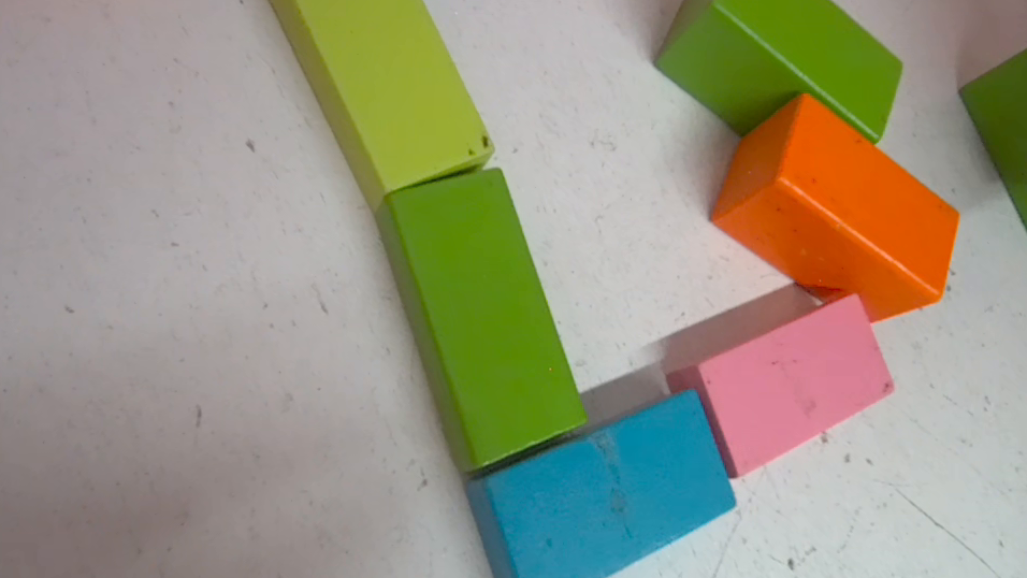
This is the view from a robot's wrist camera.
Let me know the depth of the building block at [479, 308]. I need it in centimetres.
Its depth is about 16.1 centimetres.
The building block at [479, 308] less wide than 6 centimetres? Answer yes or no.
Yes
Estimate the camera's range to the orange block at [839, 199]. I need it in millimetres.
That's 188 millimetres.
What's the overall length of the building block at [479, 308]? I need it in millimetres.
I'd put the building block at [479, 308] at 60 millimetres.
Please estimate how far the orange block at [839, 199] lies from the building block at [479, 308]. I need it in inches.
3.9 inches
